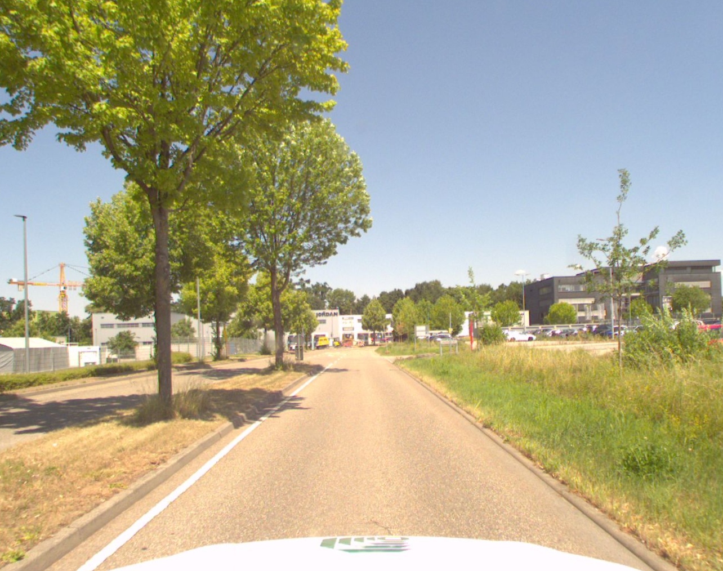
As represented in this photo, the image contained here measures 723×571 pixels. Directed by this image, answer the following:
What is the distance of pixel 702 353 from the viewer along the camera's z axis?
1410cm

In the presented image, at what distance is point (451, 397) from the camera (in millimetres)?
12000

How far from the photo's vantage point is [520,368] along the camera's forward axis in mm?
15693

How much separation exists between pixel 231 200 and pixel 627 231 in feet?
29.1

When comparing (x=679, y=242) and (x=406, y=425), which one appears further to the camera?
(x=679, y=242)

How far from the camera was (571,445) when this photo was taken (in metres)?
6.04

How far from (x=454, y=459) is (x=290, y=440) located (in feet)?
8.49

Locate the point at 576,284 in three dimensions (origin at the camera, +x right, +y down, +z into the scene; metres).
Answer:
(5.09, -0.01, 13.03)

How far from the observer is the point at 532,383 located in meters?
12.7

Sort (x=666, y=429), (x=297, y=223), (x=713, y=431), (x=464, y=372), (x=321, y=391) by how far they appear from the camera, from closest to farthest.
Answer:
(x=713, y=431) → (x=666, y=429) → (x=321, y=391) → (x=464, y=372) → (x=297, y=223)

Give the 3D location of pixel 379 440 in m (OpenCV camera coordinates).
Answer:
(0.25, 2.21, 7.77)

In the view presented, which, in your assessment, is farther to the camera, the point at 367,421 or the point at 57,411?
the point at 57,411

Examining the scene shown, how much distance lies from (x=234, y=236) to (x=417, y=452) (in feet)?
42.1

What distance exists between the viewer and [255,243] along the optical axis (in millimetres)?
19463

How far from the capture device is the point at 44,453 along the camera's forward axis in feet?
21.3

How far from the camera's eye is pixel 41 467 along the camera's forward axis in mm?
5915

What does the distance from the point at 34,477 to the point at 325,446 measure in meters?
3.43

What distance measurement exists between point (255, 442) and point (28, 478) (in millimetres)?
2968

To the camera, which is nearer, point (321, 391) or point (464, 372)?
point (321, 391)

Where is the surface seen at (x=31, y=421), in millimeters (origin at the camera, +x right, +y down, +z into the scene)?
(-6174, 2511, 9980)

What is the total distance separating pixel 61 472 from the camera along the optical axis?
18.4 ft

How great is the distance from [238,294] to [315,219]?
17.7 meters

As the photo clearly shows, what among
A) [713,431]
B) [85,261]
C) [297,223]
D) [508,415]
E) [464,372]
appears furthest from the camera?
[85,261]
